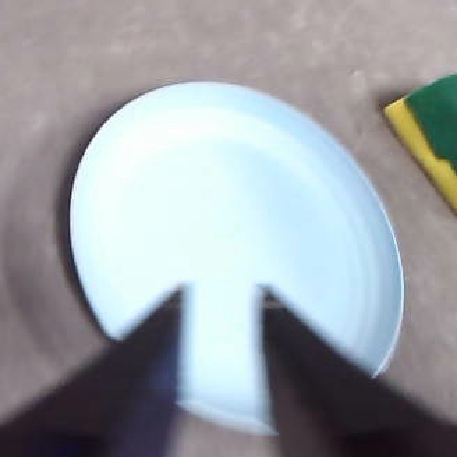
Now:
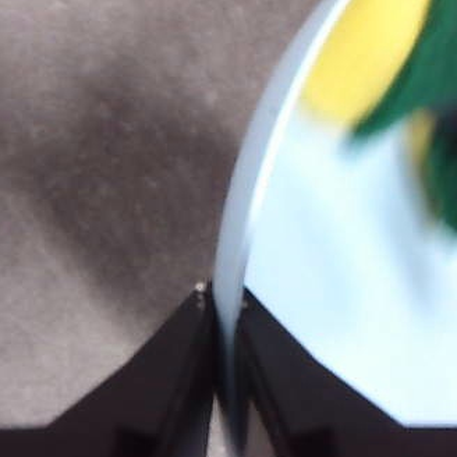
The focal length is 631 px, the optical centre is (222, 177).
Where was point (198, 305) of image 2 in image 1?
on the gripper
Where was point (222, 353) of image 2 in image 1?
on the gripper
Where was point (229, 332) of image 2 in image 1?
on the gripper
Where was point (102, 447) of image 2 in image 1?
on the gripper
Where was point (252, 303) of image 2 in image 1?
on the gripper
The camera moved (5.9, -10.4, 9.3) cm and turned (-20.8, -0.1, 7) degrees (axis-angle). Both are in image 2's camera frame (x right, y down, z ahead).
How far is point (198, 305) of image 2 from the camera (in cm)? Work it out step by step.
Match in image 1: it moves with the camera, so can't triangulate
Depth by eye ≈ 11.8 cm
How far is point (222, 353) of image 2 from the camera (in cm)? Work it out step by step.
Match in image 1: it moves with the camera, so can't triangulate
Depth by eye ≈ 11.8 cm
